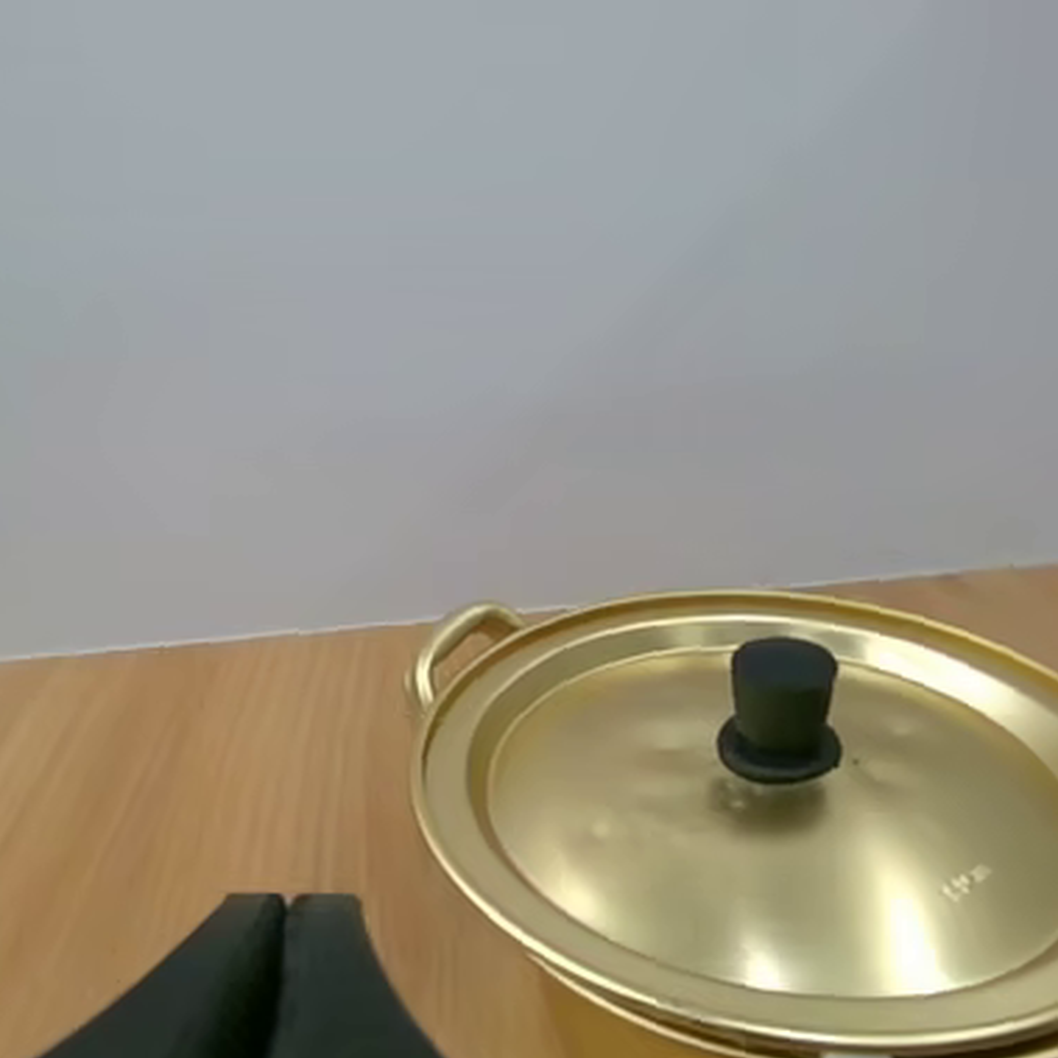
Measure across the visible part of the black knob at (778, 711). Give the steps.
Physical span ≈ 3.3 cm
Opposite edges: (778, 637), (778, 783)
Span in the image = 783 - 637 = 146 px
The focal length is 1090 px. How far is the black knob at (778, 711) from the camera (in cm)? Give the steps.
Distance from the camera = focal length × physical span / span in the image = 1090 × 3.3 / 146 = 24.6 cm
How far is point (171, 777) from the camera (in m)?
0.42
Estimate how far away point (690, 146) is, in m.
0.40
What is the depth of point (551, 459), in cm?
46.5
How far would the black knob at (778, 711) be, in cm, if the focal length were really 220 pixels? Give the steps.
Distance from the camera = focal length × physical span / span in the image = 220 × 3.3 / 146 = 5.0 cm
